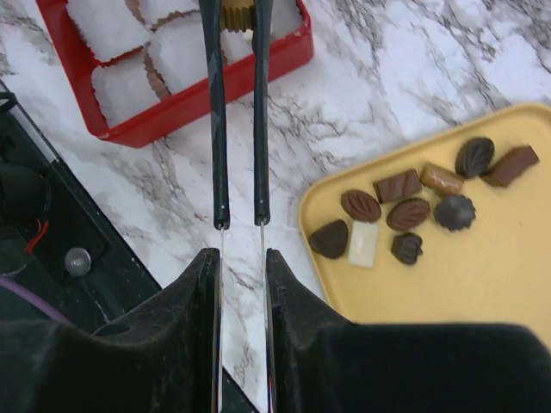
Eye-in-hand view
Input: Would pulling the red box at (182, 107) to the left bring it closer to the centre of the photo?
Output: no
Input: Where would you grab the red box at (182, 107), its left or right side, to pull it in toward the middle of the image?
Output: right
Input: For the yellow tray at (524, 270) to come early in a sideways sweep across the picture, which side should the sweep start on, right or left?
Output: right
